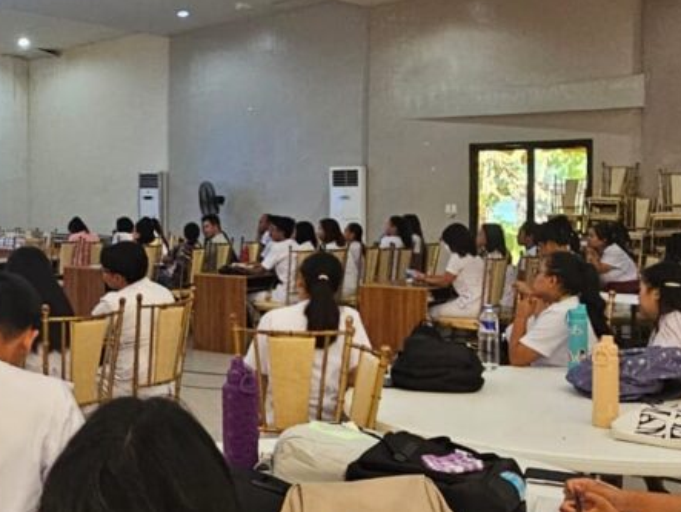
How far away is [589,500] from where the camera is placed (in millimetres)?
1884

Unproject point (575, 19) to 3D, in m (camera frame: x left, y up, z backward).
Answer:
(-2.60, 2.69, -10.41)

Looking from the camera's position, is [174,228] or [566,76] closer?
[566,76]

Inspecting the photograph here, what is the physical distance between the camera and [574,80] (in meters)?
10.5

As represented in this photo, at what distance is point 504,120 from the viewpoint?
11.1 metres

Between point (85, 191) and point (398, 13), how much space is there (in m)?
6.15

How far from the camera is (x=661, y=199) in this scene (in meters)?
9.98

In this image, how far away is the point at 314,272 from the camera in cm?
358

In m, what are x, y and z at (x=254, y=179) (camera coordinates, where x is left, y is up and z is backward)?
(1.28, 1.13, -12.85)

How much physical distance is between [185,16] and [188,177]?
2.51m

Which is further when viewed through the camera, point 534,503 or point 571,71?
point 571,71

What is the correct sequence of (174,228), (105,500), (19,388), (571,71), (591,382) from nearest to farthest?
(105,500) < (19,388) < (591,382) < (571,71) < (174,228)

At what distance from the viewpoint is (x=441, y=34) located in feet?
36.9

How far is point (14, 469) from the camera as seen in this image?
159cm

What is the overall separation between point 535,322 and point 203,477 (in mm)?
3081

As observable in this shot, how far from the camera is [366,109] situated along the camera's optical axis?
471 inches

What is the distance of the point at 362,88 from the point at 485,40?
5.80ft

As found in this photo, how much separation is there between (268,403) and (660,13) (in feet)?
27.0

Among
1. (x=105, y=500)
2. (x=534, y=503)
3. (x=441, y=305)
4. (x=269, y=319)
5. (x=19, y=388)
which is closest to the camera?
(x=105, y=500)

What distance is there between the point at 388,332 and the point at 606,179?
400 cm

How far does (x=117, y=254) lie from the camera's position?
4223mm

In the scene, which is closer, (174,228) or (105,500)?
(105,500)

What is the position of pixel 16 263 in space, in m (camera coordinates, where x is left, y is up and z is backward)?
(1.52, -0.04, -3.96)
